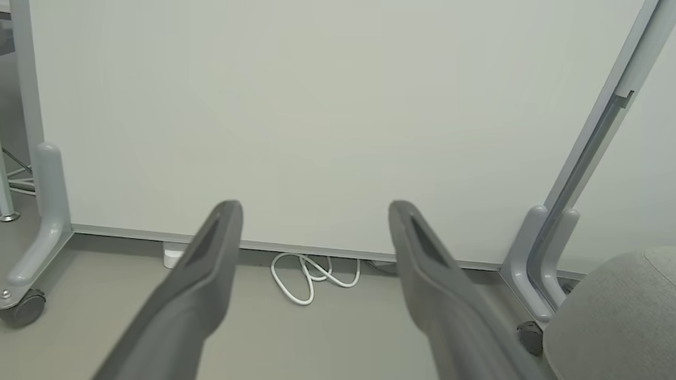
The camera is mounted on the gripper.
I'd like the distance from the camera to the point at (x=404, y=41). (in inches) 25.2 inches.
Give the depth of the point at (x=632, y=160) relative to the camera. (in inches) 31.6 inches.
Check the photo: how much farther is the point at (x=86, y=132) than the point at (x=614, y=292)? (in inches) 4.5 inches.
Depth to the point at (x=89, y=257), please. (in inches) 30.7 inches.
